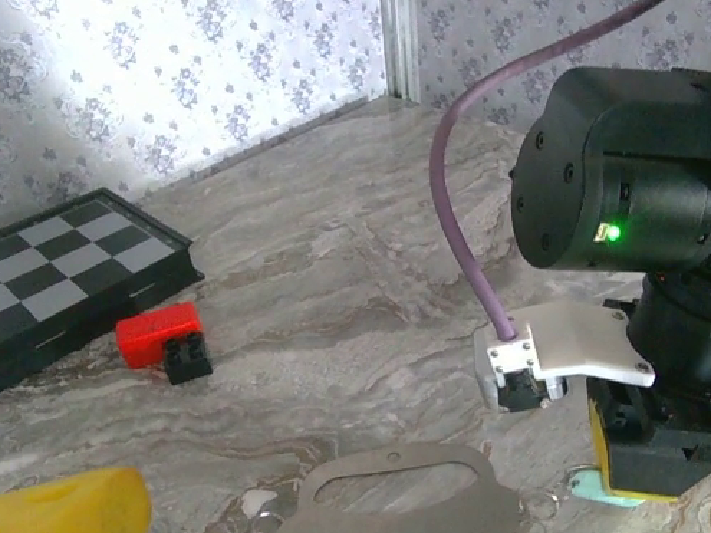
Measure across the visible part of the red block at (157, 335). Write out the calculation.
Physical size ≈ 6.1 cm
Opposite edges: (120, 347), (199, 323)
Apparent size = √((199 − 120)² + (347 − 323)²) = 83 px
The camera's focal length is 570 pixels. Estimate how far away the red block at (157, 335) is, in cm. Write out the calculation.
Distance from the camera = focal length × physical size / apparent size = 570 × 6.1 / 83 = 41.9 cm
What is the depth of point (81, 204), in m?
0.583
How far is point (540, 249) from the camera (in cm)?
20.8
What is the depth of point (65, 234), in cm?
53.7
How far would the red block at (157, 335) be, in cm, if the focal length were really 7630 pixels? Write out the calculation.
Distance from the camera = focal length × physical size / apparent size = 7630 × 6.1 / 83 = 560.8 cm
